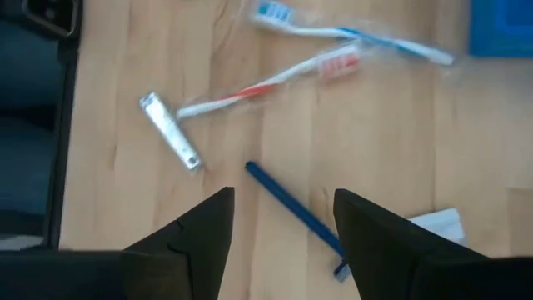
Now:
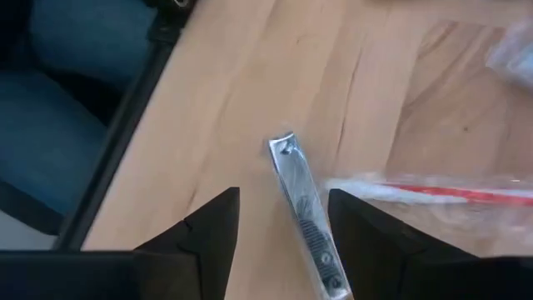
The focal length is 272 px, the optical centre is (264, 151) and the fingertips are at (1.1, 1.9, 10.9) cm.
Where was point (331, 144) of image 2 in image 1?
[178, 89]
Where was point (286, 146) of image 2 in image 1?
[149, 100]
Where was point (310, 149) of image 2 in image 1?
[168, 95]
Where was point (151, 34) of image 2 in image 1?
[59, 58]
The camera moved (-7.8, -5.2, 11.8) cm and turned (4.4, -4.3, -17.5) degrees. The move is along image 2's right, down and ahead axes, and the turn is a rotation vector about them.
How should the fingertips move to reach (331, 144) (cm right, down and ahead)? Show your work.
Match in image 1: (178, 89)
Lens distortion: small
Corrected for the turn = (178, 89) rotated by (-4.4, 4.3, 17.5) degrees = (219, 92)
Shift in x = 219 − 331 = -112 px
Pixels from centre = 219 − 264 = -45 px
Depth = (focal length × move right − pixels from centre × move ahead) ÷ shift = (272 × (-7.8) − (-45) × 11.8) ÷ (-112) = (-2121.6 − (-531)) ÷ (-112) = -1590.6 ÷ (-112) = 14.2 cm
Right of the camera = (x − centre x) × depth ÷ focal length = (331 − 264) × 14.2 ÷ 272 = 3.5 cm
Down from the camera = (y − centre y) × depth ÷ focal length = (144 − 151) × 14.2 ÷ 272 = -0.4 cm
From the fingertips = (right, down, depth) − fingertips = (3.5, -0.4, 14.2) − (1.1, 1.9, 10.9) = (2.4, -2.3, 3.3) cm
Would the fingertips close on that exact spot? no
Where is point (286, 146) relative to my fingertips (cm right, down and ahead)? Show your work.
Match in image 1: (149, 100)
Lens distortion: small
Corrected for the turn = (149, 100) rotated by (-4.4, 4.3, 17.5) degrees = (190, 94)
Shift in x = 190 − 286 = -96 px
Pixels from centre = 190 − 264 = -74 px
Depth = (focal length × move right − pixels from centre × move ahead) ÷ shift = (272 × (-7.8) − (-74) × 11.8) ÷ (-96) = (-2121.6 − (-873.2)) ÷ (-96) = -1248.4 ÷ (-96) = 13.0 cm
Right of the camera = (x − centre x) × depth ÷ focal length = (286 − 264) × 13.0 ÷ 272 = 1.1 cm
Down from the camera = (y − centre y) × depth ÷ focal length = (146 − 151) × 13.0 ÷ 272 = -0.2 cm
From the fingertips = (right, down, depth) − fingertips = (1.1, -0.2, 13.0) − (1.1, 1.9, 10.9) = (0.0, -2.1, 2.1) cm
Would the fingertips close on that exact spot? no
